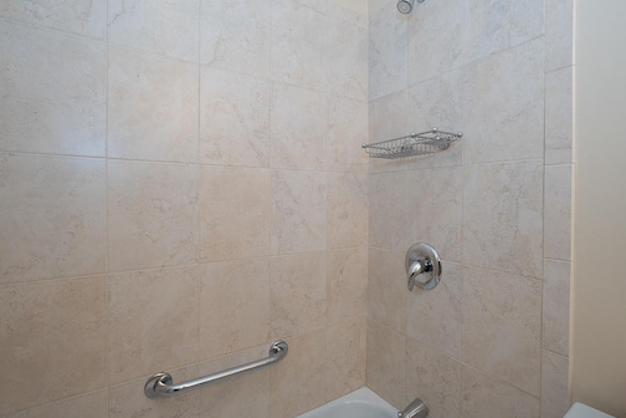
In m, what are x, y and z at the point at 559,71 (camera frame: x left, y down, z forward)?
(-0.66, -0.37, 0.80)

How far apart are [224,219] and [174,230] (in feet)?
0.53

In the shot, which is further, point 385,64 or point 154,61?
point 385,64

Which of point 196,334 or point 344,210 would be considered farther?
point 344,210

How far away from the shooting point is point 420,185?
122 centimetres

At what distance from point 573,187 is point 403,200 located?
0.61 m

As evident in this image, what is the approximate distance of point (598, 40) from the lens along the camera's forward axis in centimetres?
73

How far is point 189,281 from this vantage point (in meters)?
1.13

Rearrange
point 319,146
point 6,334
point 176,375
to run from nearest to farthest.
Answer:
point 6,334, point 176,375, point 319,146

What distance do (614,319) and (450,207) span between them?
53cm

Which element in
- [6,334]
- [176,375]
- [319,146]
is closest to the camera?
[6,334]

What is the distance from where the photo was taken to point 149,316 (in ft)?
3.53

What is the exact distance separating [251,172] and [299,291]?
1.70ft

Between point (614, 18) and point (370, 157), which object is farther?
point (370, 157)

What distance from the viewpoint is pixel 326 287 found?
1396mm

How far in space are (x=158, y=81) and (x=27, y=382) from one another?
0.92 m

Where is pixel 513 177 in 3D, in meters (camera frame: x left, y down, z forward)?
(-0.60, -0.09, 0.91)

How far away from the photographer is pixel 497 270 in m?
0.96

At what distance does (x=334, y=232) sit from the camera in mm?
1409

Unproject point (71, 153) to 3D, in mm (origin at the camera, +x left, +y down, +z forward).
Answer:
(669, -155, 972)

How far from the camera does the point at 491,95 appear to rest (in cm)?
97

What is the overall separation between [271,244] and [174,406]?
2.01ft

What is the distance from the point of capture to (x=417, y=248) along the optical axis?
3.98ft
